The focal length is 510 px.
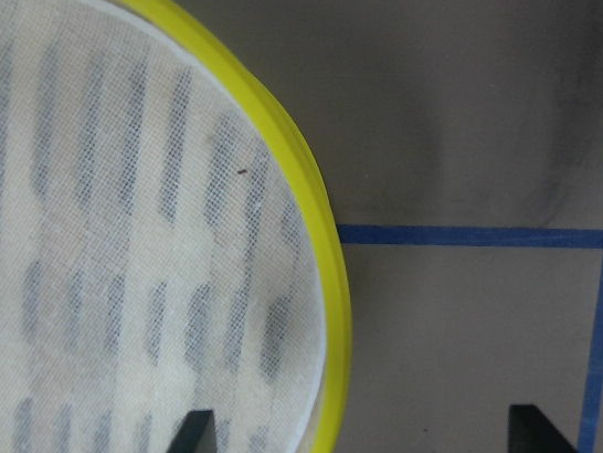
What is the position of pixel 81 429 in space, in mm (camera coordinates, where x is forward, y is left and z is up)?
(194, 83, -76)

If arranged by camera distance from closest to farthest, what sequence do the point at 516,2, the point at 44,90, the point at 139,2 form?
the point at 139,2
the point at 44,90
the point at 516,2

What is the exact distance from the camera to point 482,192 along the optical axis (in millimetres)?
257

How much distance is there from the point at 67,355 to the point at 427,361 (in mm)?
177

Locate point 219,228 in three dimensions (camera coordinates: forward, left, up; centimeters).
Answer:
(18.0, 2.9, -0.1)

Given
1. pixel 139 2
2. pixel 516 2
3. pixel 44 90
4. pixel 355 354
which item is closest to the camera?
pixel 139 2

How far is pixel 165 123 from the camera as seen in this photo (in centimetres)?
17.4

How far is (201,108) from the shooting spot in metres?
0.170

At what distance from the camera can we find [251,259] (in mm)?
180

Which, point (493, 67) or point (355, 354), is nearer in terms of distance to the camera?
point (493, 67)

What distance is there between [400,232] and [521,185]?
6.6cm

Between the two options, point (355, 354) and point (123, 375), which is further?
point (355, 354)

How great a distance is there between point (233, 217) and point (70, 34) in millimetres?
78

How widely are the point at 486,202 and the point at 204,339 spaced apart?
6.17 inches

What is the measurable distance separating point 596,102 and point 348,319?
18.1 centimetres

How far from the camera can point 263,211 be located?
0.175m

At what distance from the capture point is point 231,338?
186 millimetres

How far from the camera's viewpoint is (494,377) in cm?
27.4

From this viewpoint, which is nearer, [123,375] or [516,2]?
[123,375]

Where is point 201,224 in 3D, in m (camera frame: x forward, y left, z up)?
(0.180, 0.035, 0.001)

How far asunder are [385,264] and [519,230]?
0.071m

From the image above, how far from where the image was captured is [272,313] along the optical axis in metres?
0.182

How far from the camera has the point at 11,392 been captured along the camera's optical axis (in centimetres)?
19.1
